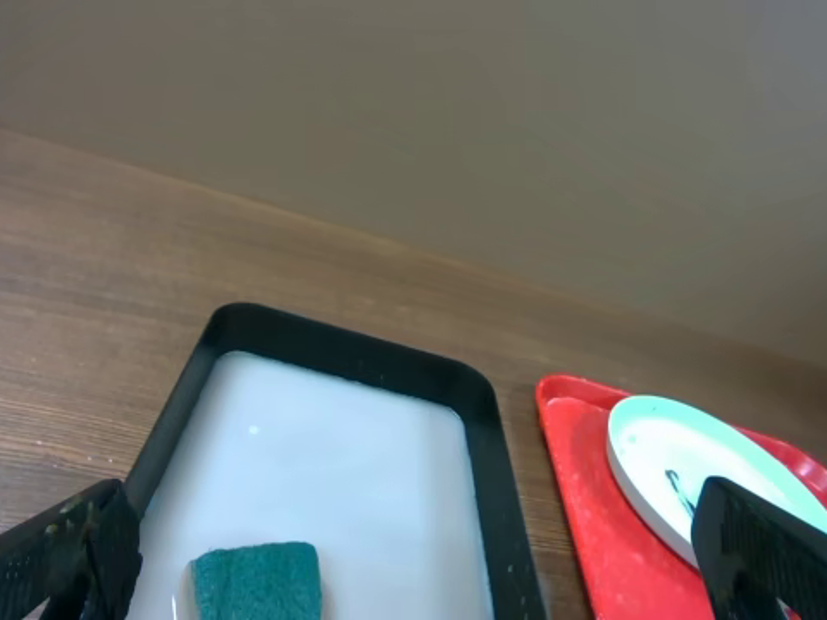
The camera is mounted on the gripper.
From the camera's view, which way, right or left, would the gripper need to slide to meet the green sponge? Left
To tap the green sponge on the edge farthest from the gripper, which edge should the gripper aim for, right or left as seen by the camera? Left
